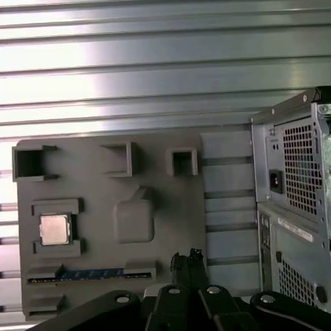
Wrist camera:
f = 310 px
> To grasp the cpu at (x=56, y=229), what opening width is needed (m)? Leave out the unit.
0.03
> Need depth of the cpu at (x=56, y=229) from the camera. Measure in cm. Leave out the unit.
35
